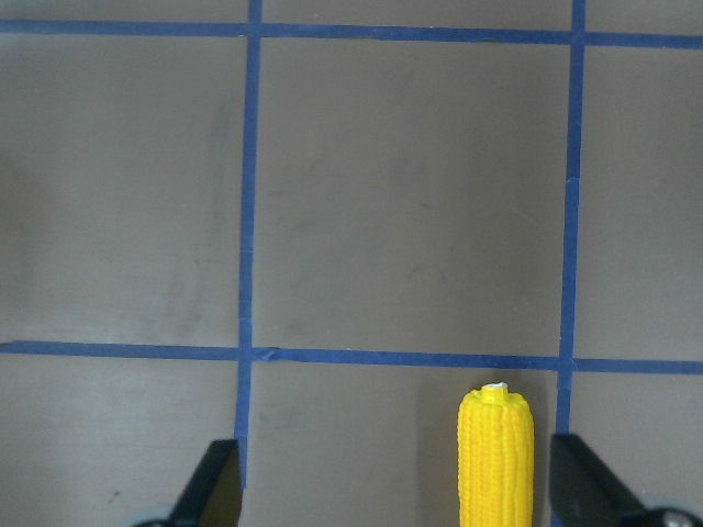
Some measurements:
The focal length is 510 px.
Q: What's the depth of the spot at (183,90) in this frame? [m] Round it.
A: 0.37
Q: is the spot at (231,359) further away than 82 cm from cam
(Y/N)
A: N
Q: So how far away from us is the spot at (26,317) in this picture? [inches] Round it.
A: 15
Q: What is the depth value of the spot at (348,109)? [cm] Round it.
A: 37
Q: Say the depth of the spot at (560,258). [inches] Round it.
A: 15
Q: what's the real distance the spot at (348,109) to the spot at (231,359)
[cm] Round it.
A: 20
